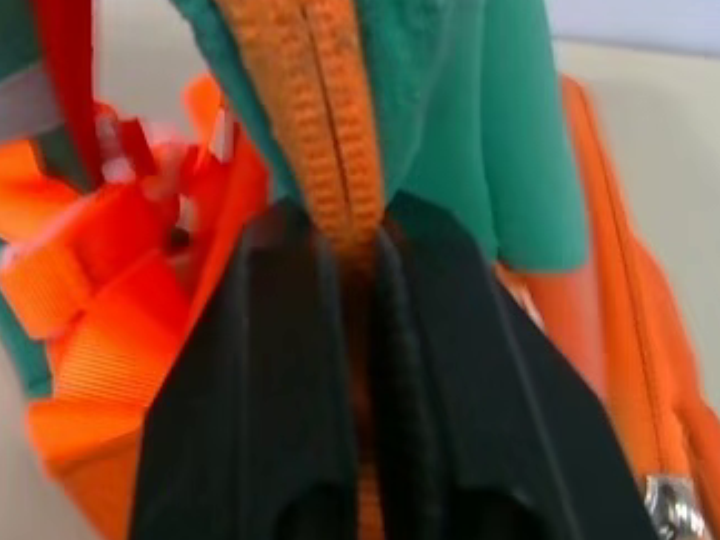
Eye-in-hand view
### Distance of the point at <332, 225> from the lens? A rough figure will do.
8 cm

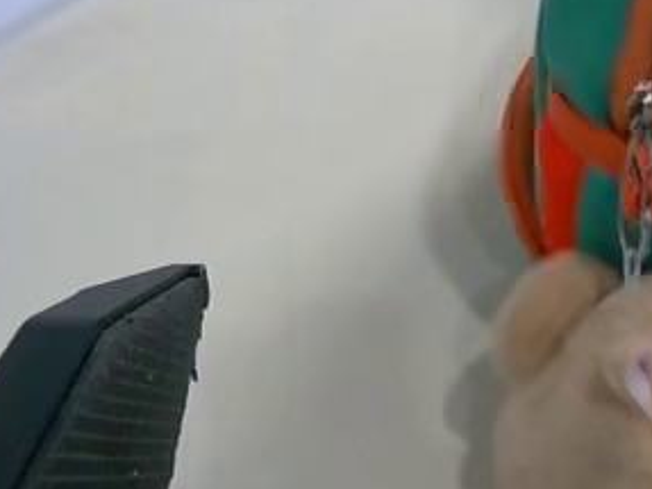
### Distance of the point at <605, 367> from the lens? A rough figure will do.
20 cm

